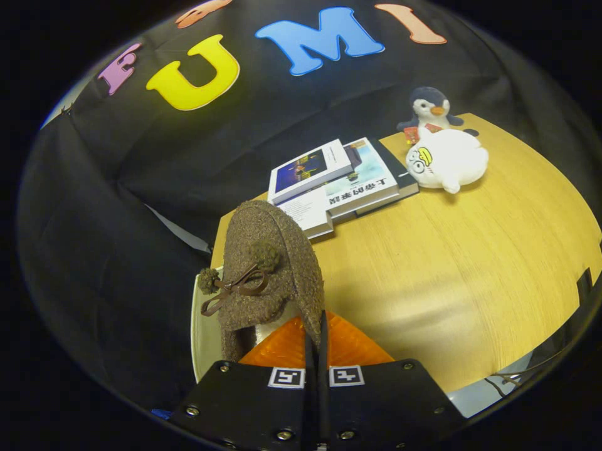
The distance between the camera and the box at column 199, row 326 comes out to 11.6 inches.
Of point column 347, row 220 and the wooden table at column 461, row 275, the one farther from the camera is point column 347, row 220.
The white plush at column 448, row 160 and point column 200, row 133 sit about 30.0 inches from each other.
The white plush at column 448, row 160 has a depth from the camera of 12.5 inches.
In this image, the depth of the shoe at column 270, row 270 is roughly 5.4 inches.
Between the penguin toy at column 430, row 108 and the wooden table at column 461, row 275, the distance is 16.4 inches.
Point column 279, row 365 has a depth from the camera of 2.9 inches.
